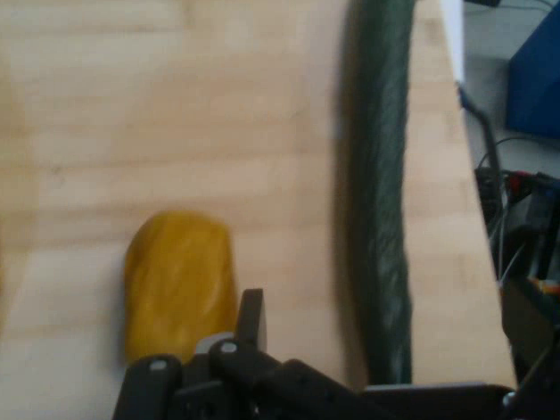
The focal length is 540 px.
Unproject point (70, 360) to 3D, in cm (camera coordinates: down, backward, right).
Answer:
(8.4, -30.2, -11.6)

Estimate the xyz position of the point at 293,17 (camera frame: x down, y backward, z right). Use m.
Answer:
(-0.134, -0.376, 0.010)

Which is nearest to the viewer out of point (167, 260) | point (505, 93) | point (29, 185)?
point (167, 260)

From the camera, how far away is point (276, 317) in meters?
0.318

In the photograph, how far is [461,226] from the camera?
1.128 ft

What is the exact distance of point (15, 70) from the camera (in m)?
0.348

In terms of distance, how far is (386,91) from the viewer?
0.329 meters

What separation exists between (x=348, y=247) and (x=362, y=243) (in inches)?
0.64

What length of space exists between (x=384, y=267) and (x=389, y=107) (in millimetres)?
98

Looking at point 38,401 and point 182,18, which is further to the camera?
point 182,18

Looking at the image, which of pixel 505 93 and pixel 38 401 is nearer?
pixel 38 401

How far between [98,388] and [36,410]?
0.034m

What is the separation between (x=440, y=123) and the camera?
363 mm

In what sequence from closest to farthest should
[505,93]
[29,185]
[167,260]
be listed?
[167,260]
[29,185]
[505,93]

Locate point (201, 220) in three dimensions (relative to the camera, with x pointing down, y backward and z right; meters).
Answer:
(0.006, -0.295, -0.043)

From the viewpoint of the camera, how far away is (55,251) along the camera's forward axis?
318mm

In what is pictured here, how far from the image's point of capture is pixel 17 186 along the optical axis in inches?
12.88

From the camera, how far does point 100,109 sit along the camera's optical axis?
345mm

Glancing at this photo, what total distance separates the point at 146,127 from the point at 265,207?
0.299ft

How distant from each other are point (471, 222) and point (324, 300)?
4.26 inches

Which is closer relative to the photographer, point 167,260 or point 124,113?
point 167,260

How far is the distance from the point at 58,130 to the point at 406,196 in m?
0.223

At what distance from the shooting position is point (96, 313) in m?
0.310
